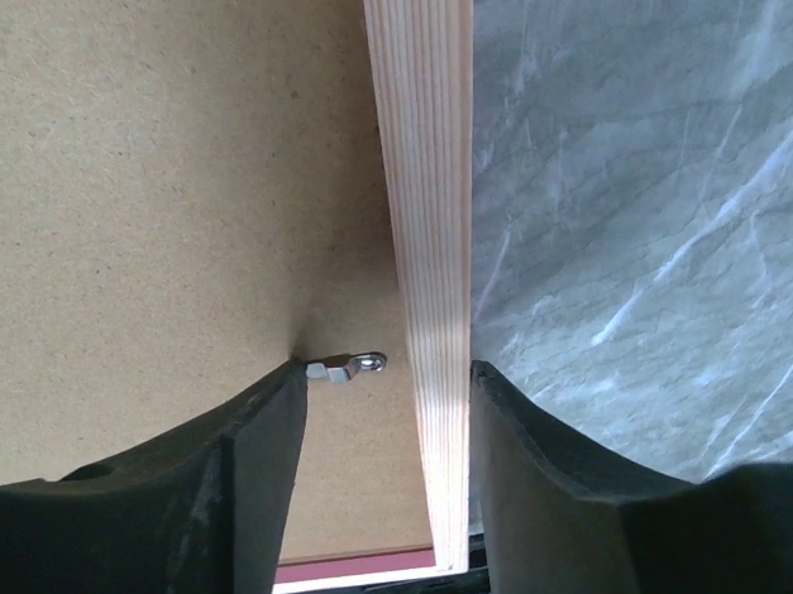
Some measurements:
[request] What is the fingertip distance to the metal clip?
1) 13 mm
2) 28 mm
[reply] 1
